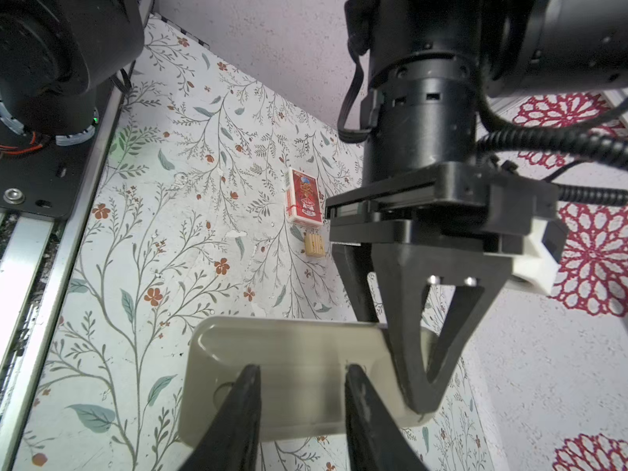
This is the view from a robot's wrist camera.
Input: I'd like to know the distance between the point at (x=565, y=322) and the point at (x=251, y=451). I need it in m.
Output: 0.698
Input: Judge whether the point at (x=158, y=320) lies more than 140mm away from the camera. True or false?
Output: True
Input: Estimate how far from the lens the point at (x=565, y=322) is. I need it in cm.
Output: 54.4
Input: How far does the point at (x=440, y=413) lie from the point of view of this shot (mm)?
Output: 490
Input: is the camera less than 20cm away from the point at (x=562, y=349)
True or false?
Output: False
